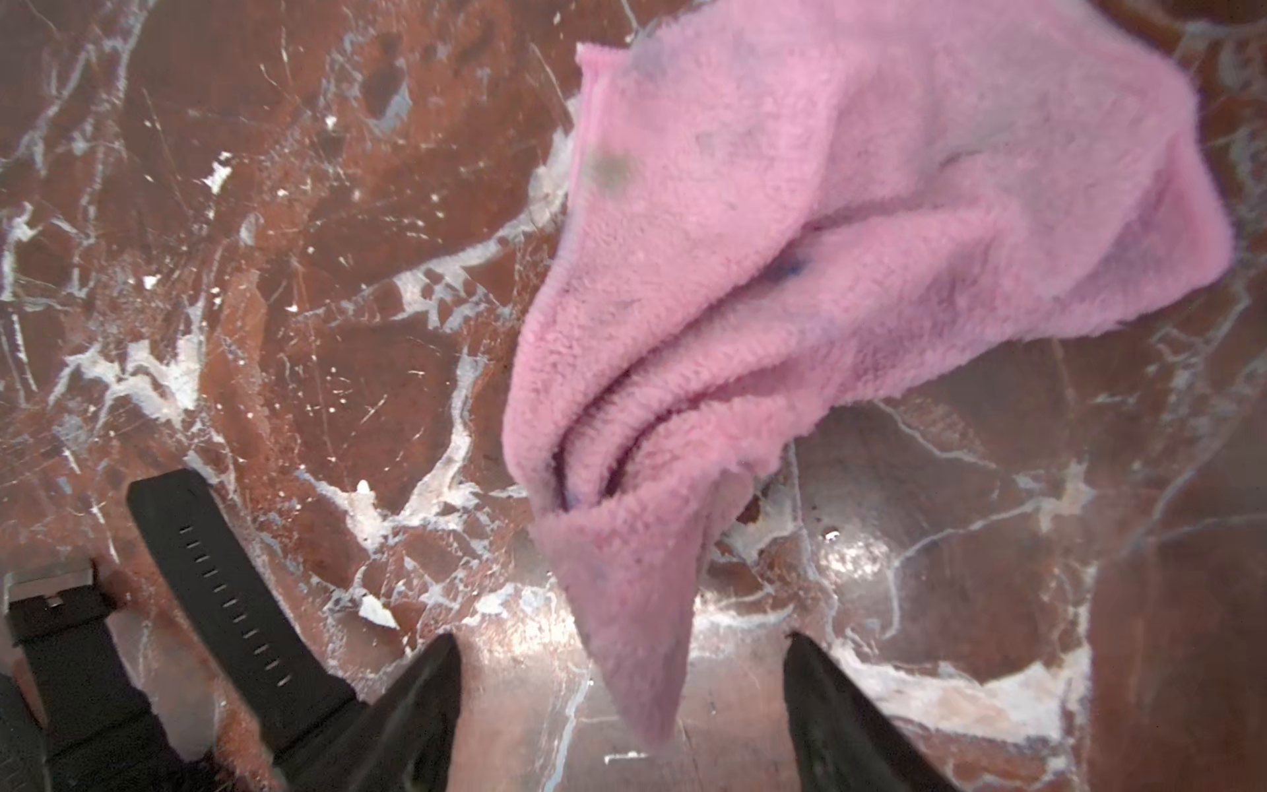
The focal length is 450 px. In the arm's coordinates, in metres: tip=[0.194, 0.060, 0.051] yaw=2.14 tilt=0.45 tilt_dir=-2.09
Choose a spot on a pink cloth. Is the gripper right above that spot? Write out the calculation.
Pink cloth: at (821, 239)
Spot straight below the gripper: (653, 561)
Offset right in the image: about 0.041 m
Offset up in the image: about 0.083 m
Image right, in the arm's axes = (cos(yaw), sin(yaw)) = (cos(2.14), sin(2.14)) = (-0.539, 0.842)
Image up, in the arm's axes = (-sin(yaw), cos(yaw)) = (-0.842, -0.539)
Move = offset right * image right + offset up * image up = 0.041 * (-0.539, 0.842) + 0.083 * (-0.842, -0.539) = (-0.092, -0.010) m
New position = tip + move = (0.194, 0.060) + (-0.092, -0.010) = (0.102, 0.050) m
Distance to move = sqrt((-0.092)^2 + (-0.010)^2) = 0.093 m
Lined up (within 0.02 m)? 0.093 >= 0.02, so no
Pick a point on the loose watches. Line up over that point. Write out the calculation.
Loose watches: at (227, 604)
Spot straight below the gripper: (653, 561)
Offset right in the image: about -0.147 m
Offset up in the image: about -0.021 m
Image right, in the arm's axes = (cos(yaw), sin(yaw)) = (cos(2.14), sin(2.14)) = (-0.539, 0.842)
Image up, in the arm's axes = (-sin(yaw), cos(yaw)) = (-0.842, -0.539)
Move = offset right * image right + offset up * image up = -0.147 * (-0.539, 0.842) + (-0.021) * (-0.842, -0.539) = (0.097, -0.112) m
New position = tip + move = (0.194, 0.060) + (0.097, -0.112) = (0.291, -0.052) m
Distance to move = sqrt(0.097^2 + (-0.112)^2) = 0.148 m
Lined up before the move (within 0.02 m)? 0.148 >= 0.02, so no
